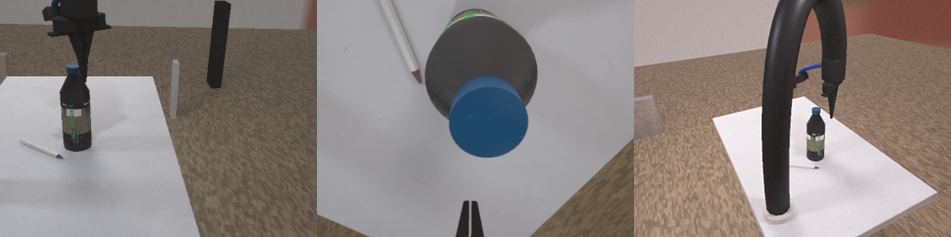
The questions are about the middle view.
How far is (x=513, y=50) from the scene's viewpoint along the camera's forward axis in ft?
0.429

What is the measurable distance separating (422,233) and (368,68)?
25.5cm

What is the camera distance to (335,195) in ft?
1.170

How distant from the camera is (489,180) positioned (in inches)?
13.88

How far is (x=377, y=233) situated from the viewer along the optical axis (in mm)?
389

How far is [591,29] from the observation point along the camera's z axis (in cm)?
27.4

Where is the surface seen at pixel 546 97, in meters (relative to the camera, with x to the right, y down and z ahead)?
(0.080, -0.024, 0.304)

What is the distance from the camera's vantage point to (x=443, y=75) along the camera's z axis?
0.422 ft

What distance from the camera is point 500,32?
13.5cm

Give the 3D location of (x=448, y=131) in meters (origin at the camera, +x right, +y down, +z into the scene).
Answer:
(-0.033, 0.015, 0.319)

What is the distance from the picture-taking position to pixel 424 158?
13.19 inches

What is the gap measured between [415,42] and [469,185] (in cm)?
19.6

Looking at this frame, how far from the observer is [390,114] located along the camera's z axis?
307 mm

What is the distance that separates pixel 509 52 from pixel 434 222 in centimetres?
32.2

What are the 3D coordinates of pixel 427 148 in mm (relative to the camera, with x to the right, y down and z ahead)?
(-60, 38, 329)

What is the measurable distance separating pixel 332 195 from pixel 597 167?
358 mm
